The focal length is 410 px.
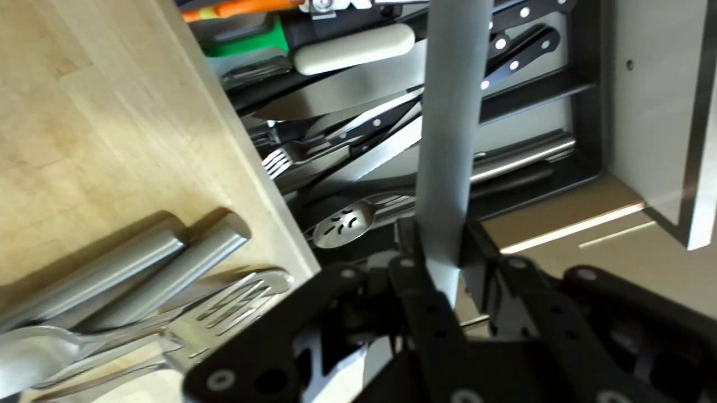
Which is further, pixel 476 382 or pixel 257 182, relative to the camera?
pixel 257 182

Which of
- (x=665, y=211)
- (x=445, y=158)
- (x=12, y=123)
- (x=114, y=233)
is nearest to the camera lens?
(x=445, y=158)

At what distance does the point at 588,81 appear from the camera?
41.3 cm

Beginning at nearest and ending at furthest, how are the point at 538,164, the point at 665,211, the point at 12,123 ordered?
1. the point at 12,123
2. the point at 665,211
3. the point at 538,164

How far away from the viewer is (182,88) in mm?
223

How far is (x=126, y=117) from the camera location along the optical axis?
0.750 ft

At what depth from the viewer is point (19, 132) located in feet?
0.745

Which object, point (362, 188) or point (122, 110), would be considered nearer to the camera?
point (122, 110)

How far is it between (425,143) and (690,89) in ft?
0.955

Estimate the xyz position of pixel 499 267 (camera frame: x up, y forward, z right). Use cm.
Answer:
(-2.0, 12.7, 4.2)

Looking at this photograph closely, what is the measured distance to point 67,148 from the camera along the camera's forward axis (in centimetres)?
23.4

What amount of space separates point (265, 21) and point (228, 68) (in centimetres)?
6.1

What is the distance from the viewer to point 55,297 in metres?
0.253

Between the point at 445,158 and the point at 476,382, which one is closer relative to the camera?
the point at 476,382

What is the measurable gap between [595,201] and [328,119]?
29.4 cm

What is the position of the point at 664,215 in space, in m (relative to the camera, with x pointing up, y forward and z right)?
(-0.012, 0.398, 0.292)

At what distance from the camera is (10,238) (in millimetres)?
261

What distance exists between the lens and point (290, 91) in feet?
1.316

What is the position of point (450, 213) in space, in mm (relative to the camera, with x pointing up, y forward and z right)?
(-4, 160, 34)

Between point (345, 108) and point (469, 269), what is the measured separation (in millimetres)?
288

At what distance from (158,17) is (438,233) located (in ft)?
0.564

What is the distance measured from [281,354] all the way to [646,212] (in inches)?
17.63

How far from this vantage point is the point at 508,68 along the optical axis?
1.316ft
